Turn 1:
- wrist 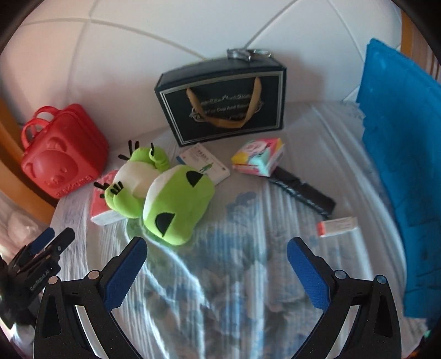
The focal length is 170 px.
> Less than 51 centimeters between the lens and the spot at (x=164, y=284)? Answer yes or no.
yes
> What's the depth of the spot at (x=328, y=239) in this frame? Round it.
approximately 24 centimeters
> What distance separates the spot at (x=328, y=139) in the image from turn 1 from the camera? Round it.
approximately 36 centimeters
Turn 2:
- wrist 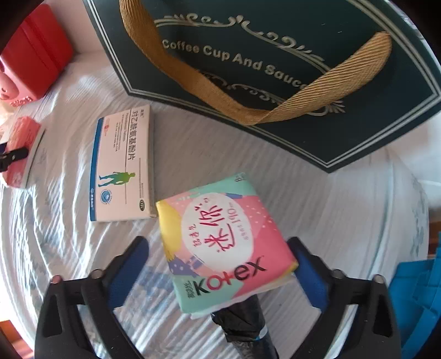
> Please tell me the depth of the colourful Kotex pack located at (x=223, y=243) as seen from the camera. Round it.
approximately 9 centimeters
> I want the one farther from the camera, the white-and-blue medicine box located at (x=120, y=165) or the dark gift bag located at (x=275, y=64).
the white-and-blue medicine box
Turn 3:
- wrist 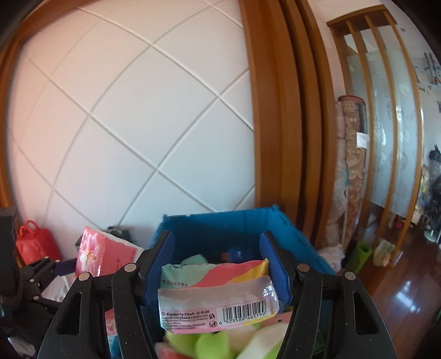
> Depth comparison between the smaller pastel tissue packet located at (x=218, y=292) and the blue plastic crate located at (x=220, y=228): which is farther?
the blue plastic crate
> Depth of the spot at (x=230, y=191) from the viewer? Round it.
approximately 80 centimeters
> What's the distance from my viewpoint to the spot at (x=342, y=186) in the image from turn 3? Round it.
approximately 83 centimeters
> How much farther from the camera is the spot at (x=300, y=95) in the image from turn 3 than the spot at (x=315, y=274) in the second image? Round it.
59 centimeters
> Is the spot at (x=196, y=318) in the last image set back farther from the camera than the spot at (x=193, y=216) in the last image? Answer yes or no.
no
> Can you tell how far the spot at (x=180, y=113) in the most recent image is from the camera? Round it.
approximately 65 centimeters
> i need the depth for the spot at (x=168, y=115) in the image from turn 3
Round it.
approximately 64 centimeters
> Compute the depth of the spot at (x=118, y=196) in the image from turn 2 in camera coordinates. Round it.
approximately 14 centimeters
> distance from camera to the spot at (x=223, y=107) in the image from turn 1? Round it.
approximately 33 centimeters
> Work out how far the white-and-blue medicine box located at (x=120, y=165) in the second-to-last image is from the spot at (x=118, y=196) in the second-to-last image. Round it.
approximately 3 centimeters
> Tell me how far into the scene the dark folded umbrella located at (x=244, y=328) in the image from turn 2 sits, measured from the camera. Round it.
approximately 11 centimeters
